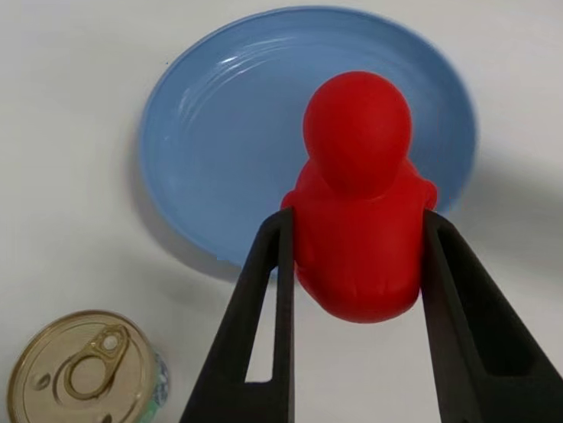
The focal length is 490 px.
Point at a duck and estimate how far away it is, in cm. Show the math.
Position in the image: (357, 196)
Endpoints: (337, 317), (382, 78)
Size in the image = √((382 − 337)² + (317 − 78)²) = 243 px
Actual size ≈ 5.3 cm
Depth = focal length × actual size ÷ size in the image = 490 × 5.3 ÷ 243 = 10.7 cm
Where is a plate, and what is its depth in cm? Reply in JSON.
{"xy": [224, 119], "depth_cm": 32.3}
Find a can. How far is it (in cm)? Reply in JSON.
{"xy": [81, 383], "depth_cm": 22.2}
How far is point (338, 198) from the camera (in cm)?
11.0
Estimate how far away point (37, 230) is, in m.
0.299
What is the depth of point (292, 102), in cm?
32.6
